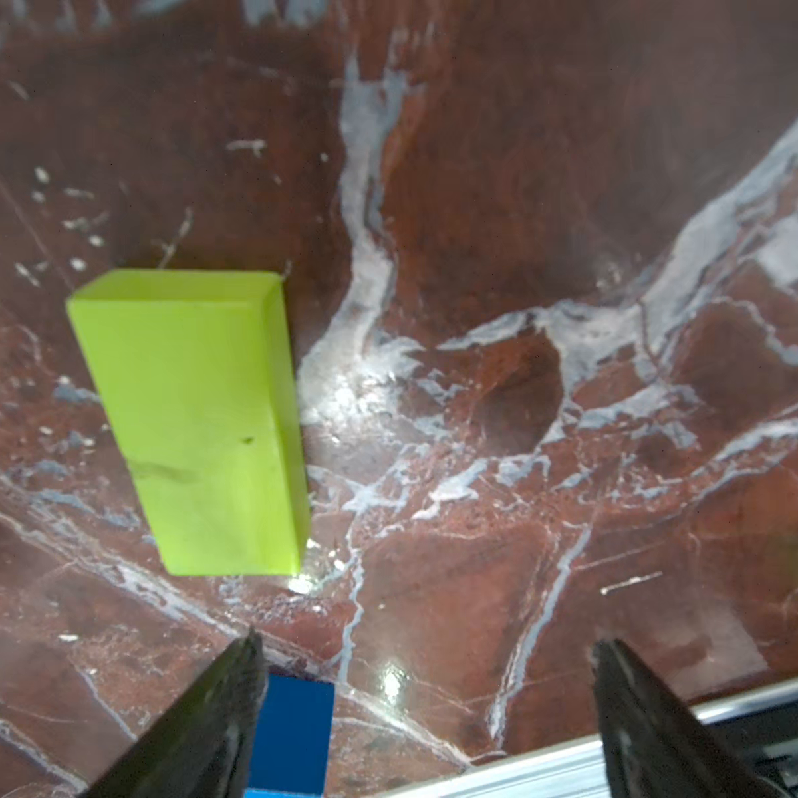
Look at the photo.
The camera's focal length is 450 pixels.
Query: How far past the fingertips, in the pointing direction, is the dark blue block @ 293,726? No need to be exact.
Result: Close to 0.02m.
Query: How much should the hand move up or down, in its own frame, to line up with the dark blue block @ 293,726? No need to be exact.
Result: It's 0.06m down in the gripper's frame.
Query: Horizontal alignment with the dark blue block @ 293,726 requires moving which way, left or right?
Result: Left, judging by the image.
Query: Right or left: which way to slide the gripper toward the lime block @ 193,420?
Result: It's left for the lime block @ 193,420.
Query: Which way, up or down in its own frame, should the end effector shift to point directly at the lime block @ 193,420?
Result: Move the gripper up.
